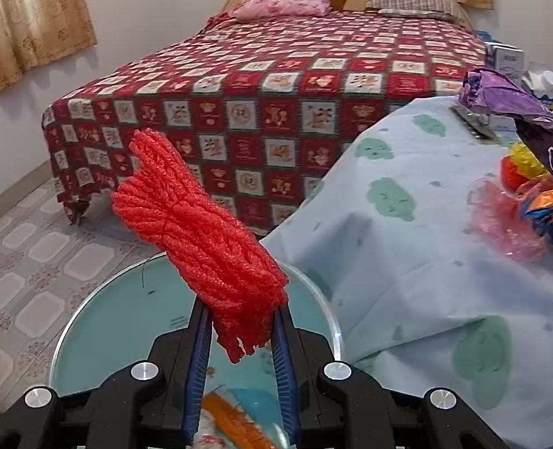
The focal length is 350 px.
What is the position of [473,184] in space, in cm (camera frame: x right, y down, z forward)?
(21.6, -4.2, 33.8)

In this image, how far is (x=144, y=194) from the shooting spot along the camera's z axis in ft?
0.392

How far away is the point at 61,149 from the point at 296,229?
1.170 metres

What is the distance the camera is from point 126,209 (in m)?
0.118

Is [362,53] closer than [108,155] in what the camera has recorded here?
Yes

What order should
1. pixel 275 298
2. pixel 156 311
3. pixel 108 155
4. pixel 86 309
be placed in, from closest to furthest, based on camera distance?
pixel 275 298 → pixel 86 309 → pixel 156 311 → pixel 108 155

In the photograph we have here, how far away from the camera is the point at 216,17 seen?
6.976 ft

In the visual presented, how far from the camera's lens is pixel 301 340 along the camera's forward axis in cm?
9.4

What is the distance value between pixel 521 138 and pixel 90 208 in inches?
67.47

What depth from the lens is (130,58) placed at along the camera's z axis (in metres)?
2.357

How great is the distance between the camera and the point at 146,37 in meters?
2.447

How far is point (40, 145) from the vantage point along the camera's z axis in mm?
1805

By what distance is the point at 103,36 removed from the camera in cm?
204.9

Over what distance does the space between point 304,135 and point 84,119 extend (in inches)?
30.27

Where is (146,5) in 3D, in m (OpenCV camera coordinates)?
(-1.024, -1.822, 2.340)

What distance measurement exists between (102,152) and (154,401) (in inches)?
47.93

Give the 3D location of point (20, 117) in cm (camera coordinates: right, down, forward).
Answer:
(-151.6, -65.1, 161.9)

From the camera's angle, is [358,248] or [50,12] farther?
[50,12]

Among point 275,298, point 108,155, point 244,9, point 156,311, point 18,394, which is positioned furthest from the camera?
point 244,9

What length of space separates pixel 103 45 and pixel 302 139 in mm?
2133

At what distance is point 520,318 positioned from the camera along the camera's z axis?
185mm

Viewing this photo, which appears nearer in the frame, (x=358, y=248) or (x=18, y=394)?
(x=358, y=248)

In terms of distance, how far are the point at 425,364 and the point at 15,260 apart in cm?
166.1
